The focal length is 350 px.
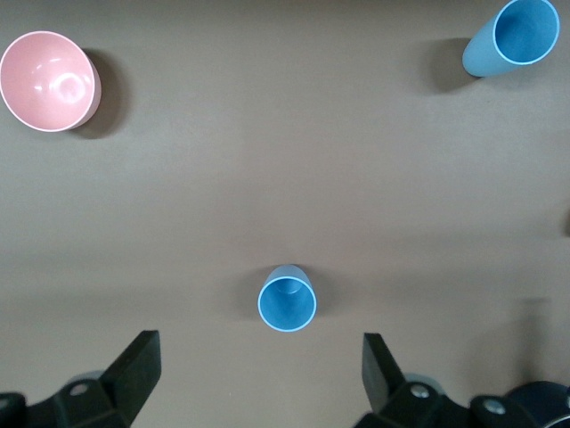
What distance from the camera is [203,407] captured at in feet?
1.974

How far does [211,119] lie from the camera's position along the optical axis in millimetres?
534

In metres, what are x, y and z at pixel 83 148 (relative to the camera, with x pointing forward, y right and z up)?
(0.545, -0.325, 0.107)

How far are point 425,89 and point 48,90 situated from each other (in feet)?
1.884

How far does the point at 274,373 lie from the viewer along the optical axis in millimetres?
590

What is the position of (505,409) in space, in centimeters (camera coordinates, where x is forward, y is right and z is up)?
(9.3, 5.9, -5.3)

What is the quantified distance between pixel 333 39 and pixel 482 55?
0.206 metres

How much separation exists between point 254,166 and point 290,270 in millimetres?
171

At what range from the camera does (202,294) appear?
1.881 feet

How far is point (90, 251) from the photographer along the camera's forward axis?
0.568 metres

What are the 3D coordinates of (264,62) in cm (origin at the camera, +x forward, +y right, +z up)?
(52.2, -3.4, 23.2)

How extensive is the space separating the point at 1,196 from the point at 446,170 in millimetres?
718

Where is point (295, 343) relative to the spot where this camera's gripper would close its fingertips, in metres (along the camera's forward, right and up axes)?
(0.418, 0.024, -0.157)

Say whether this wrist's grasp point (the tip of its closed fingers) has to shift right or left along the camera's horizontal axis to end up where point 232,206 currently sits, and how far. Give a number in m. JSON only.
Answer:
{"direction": "left", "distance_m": 0.076}

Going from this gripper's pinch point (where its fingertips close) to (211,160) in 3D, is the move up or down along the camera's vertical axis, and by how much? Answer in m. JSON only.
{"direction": "up", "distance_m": 0.147}

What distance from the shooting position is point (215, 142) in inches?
21.23

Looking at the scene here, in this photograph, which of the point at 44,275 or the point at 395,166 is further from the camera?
the point at 44,275

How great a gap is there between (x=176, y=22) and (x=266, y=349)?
0.539 meters

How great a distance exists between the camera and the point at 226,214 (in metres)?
0.554

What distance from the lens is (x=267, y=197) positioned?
1.801ft

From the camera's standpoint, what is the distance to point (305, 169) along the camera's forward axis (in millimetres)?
542

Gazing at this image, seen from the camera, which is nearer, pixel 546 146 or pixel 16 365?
pixel 546 146

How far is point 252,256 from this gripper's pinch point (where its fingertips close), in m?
0.402

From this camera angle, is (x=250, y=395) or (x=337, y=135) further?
(x=250, y=395)

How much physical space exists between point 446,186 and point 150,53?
50.2 centimetres
